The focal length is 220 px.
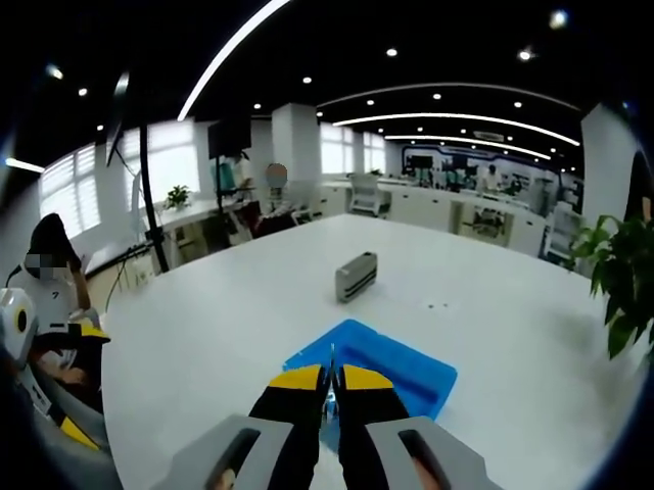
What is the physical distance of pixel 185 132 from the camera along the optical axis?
9.955ft

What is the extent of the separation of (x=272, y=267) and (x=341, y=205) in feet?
9.408

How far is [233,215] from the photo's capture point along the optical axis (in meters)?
2.150

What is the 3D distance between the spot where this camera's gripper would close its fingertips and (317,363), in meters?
0.153

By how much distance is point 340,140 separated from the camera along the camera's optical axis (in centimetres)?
530.1

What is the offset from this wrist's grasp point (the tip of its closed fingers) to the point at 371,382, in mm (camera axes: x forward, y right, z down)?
(-41, 14, -8)

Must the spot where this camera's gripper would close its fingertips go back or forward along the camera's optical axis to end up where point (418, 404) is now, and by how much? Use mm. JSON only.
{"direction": "forward", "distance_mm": 77}

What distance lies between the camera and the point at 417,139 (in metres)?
5.072

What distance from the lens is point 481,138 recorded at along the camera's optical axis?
3817 millimetres

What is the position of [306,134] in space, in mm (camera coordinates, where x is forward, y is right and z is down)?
(3802, -480, -2566)

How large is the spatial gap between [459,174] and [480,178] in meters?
0.629

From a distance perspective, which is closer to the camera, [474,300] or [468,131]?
[474,300]

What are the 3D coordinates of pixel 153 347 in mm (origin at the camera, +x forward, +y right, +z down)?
(273, -322, 159)

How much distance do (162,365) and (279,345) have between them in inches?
8.24

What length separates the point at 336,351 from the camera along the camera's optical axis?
284 mm

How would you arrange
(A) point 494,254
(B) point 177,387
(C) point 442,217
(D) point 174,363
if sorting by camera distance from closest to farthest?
(B) point 177,387 < (D) point 174,363 < (A) point 494,254 < (C) point 442,217

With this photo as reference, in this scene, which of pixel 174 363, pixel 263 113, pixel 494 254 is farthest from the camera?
pixel 263 113

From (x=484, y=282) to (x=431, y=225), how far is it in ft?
7.073

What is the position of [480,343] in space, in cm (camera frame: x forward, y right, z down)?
(27.6, 25.1, 13.7)

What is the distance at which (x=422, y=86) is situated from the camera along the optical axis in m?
2.466

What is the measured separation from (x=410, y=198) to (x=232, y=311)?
2.549m

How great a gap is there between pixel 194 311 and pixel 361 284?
35.8 centimetres

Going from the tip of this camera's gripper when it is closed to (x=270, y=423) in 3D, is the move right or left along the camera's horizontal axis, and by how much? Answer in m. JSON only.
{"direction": "left", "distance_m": 0.022}

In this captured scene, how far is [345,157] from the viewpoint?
18.305 feet

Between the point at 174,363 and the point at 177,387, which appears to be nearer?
the point at 177,387

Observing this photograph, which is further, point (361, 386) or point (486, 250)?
point (486, 250)

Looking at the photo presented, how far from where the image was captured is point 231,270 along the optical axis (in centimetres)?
56.6
